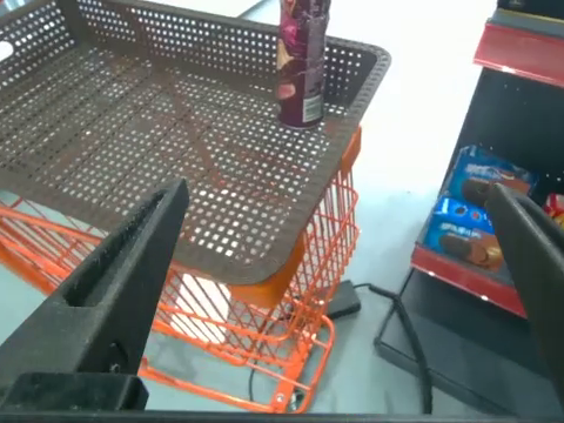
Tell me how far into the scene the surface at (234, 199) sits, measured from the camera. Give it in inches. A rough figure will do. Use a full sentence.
In this image, the depth of the surface at (234, 199) is roughly 15 in.

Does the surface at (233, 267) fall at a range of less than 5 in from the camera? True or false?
False

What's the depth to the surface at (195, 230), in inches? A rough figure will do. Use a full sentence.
The surface at (195, 230) has a depth from the camera of 15 in.

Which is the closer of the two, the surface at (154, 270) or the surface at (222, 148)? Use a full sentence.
Between the surface at (154, 270) and the surface at (222, 148), the one that comes first in depth is the surface at (154, 270).

